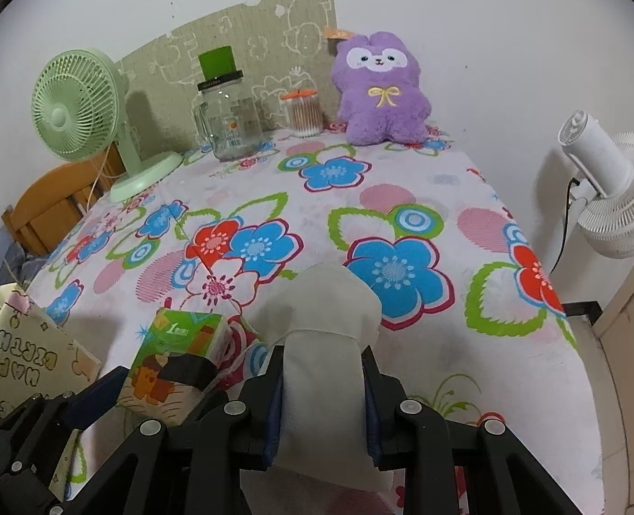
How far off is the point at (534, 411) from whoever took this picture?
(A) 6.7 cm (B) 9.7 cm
B
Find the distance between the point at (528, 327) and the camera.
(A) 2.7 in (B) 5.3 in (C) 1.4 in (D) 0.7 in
B
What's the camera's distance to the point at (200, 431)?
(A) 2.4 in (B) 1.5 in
A
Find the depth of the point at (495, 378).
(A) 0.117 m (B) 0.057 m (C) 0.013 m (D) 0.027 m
A
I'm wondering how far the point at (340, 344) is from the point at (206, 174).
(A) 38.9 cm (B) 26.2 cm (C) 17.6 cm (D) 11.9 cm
A
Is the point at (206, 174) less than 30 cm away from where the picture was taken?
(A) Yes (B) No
B
